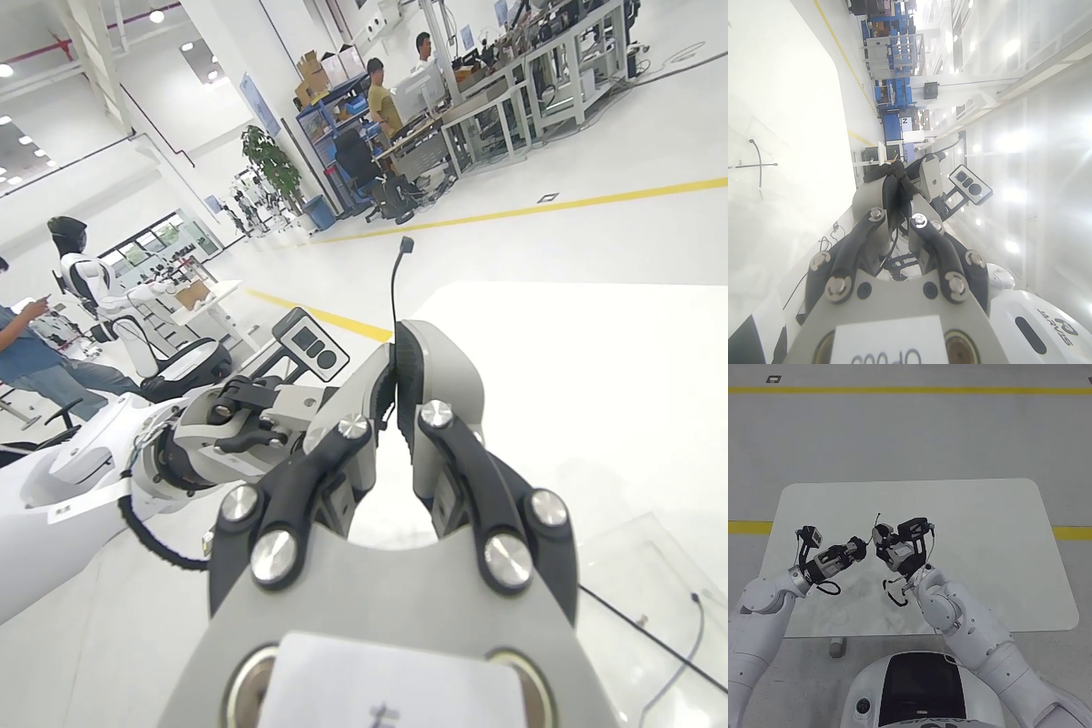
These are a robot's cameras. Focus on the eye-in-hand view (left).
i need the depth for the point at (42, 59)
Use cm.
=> The point at (42, 59) sits about 472.4 centimeters away.
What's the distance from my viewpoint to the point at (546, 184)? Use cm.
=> The camera is 229.5 centimeters from the point at (546, 184).
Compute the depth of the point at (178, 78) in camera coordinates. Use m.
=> 5.310 meters.
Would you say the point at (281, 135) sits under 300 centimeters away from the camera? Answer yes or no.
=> no
